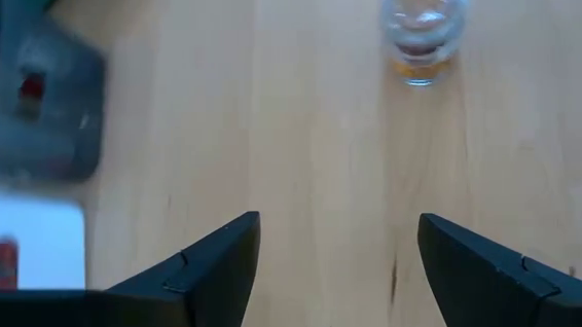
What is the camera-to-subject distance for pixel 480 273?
71mm

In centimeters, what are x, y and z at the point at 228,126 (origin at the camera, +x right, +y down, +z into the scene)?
(-4.5, -2.7, 24.8)

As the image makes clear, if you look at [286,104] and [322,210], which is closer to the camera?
[322,210]

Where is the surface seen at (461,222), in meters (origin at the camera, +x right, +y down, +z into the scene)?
(0.095, 0.033, 0.180)

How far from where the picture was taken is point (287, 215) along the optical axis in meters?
0.219

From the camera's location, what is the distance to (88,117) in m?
0.284

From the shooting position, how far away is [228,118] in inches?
9.81

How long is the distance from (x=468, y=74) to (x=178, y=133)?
0.682 ft

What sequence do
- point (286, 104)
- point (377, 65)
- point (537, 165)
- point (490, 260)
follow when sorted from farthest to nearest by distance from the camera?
point (286, 104)
point (377, 65)
point (537, 165)
point (490, 260)

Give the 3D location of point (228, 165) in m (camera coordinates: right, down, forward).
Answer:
(-0.044, 0.001, 0.242)

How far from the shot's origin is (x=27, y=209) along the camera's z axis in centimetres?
24.4

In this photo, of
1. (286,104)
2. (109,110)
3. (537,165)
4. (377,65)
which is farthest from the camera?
(109,110)

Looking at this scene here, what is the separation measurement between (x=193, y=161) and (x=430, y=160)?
16.7 centimetres

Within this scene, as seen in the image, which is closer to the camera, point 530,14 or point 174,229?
point 530,14

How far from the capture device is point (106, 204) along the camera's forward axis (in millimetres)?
280

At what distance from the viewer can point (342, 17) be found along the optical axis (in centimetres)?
22.9

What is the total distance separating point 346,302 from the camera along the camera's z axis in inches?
7.69

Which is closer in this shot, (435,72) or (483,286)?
(483,286)

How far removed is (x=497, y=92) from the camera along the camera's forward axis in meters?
0.184

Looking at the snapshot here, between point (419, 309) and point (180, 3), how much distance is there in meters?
0.293

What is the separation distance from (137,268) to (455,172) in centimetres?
23.5

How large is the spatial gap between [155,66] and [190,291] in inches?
10.49

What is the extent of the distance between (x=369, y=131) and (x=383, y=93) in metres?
0.026
